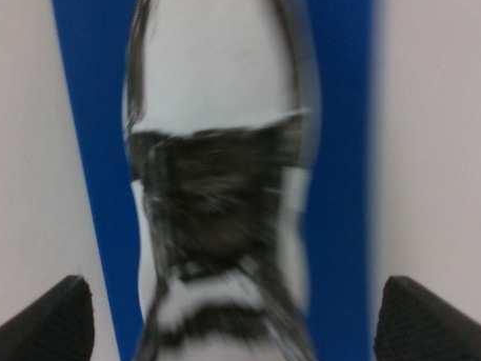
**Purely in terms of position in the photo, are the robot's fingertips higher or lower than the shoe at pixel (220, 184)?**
lower

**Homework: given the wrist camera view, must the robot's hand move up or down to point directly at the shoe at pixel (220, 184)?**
up

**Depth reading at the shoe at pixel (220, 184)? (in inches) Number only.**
4.9

